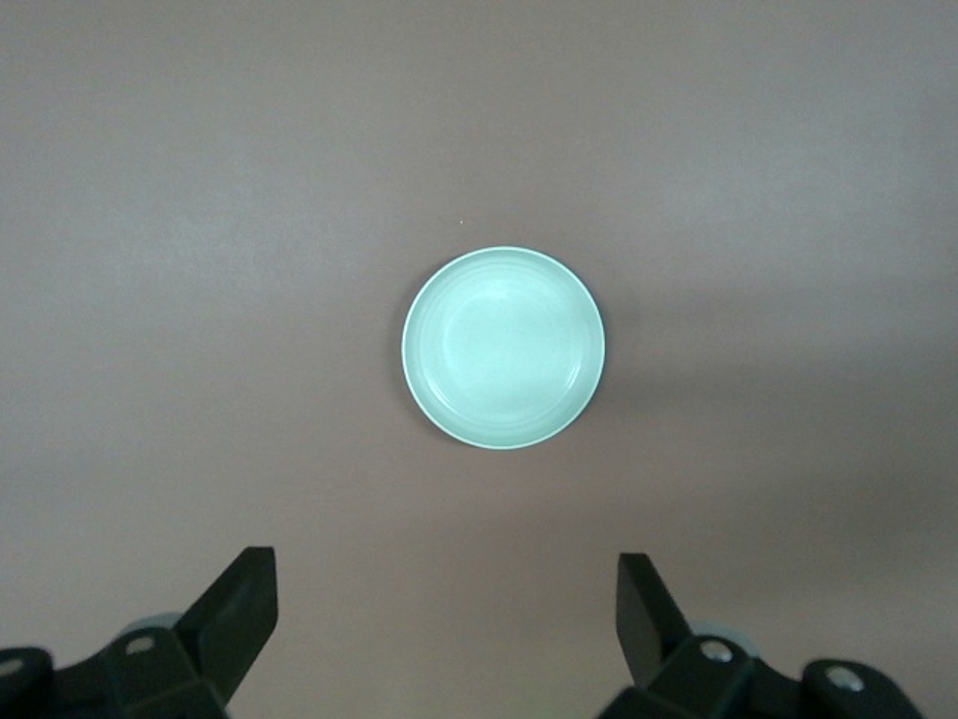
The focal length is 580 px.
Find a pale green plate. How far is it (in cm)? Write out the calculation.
Location: (503, 340)
Opposite edges: (503, 247), (503, 448)
Apparent span = 448 - 247 = 201 px
Real span: about 18.1 cm
Distance = focal length * real span / apparent span = 580 * 18.1 / 201 = 52.2 cm
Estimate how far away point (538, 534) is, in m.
0.561
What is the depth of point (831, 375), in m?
0.534
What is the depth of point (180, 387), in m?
0.539
